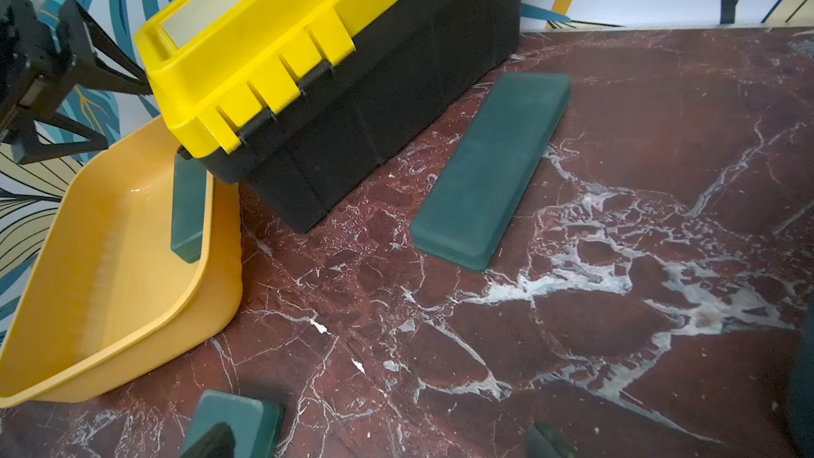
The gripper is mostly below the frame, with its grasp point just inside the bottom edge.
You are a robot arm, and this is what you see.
In camera coordinates, the yellow tray near x=117, y=306 has a depth of 16 inches.
To line the gripper up with the yellow tray near x=117, y=306, it needs to move 13 inches left.
